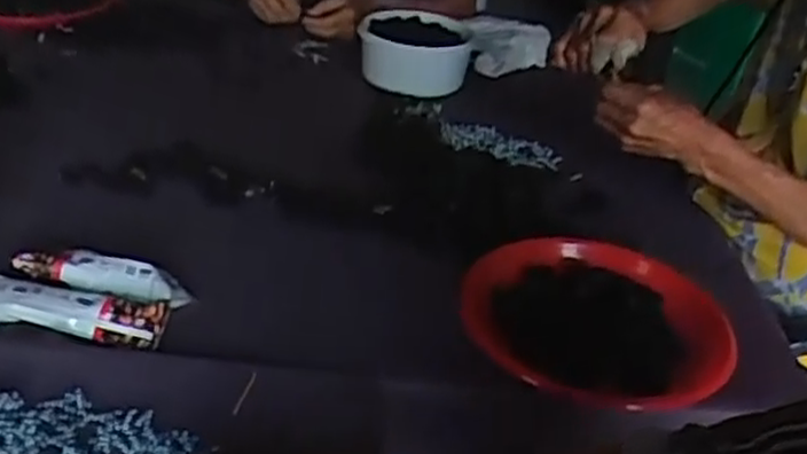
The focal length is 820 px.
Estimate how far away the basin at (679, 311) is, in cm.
71.3
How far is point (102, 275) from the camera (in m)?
0.67
